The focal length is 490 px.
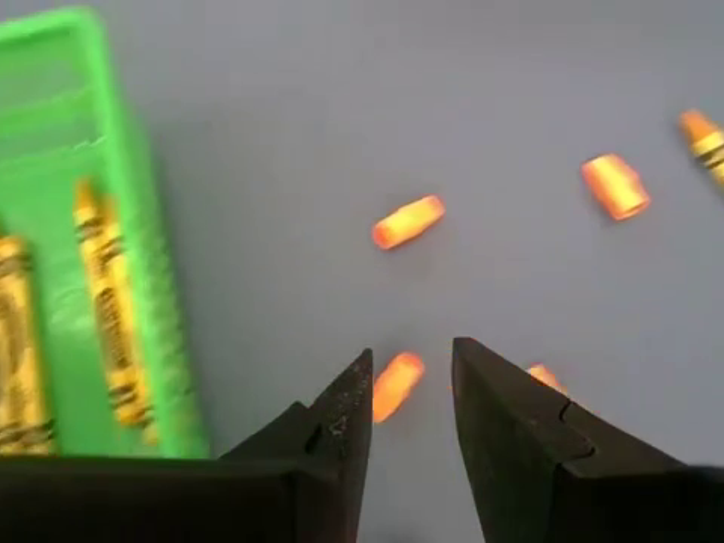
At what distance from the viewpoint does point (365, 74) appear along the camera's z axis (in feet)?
0.64

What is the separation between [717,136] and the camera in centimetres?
18.7

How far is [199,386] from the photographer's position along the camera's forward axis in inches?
7.08

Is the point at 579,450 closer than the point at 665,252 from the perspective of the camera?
Yes

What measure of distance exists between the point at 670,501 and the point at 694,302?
0.17 metres

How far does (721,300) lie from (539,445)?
162 millimetres

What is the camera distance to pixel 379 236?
18.2cm

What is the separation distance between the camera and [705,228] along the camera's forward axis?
0.18 meters

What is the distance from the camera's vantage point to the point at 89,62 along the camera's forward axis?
138 millimetres

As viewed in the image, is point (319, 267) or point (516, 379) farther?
point (319, 267)

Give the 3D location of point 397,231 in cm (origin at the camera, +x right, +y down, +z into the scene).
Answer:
(1.3, -1.4, 17.8)

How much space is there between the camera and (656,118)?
191 millimetres

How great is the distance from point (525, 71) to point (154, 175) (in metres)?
0.15

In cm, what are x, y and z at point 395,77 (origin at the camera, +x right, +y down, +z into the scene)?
(1.3, -7.7, 19.4)

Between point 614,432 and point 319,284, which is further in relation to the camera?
point 319,284

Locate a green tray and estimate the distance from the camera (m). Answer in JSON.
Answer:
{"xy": [33, 227], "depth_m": 0.182}

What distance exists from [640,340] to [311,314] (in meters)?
0.12

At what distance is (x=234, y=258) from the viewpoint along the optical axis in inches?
7.32
